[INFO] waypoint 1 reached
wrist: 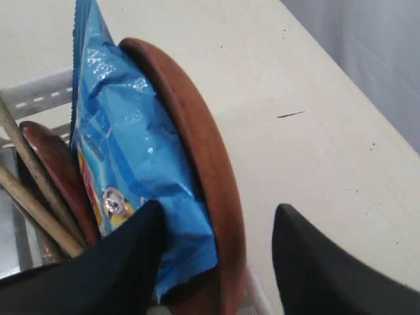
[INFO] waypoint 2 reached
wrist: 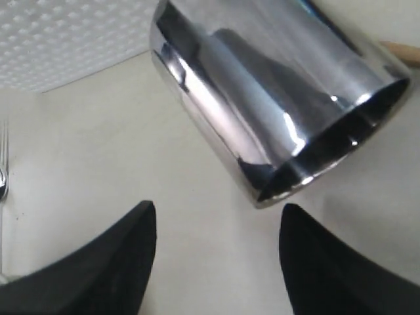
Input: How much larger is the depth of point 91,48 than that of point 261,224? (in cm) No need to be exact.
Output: 4 centimetres
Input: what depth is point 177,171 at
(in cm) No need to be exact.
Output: 19 centimetres
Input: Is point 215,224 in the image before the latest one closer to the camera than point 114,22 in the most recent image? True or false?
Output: true
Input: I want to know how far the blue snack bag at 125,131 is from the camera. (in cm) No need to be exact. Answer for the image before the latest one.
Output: 13 centimetres
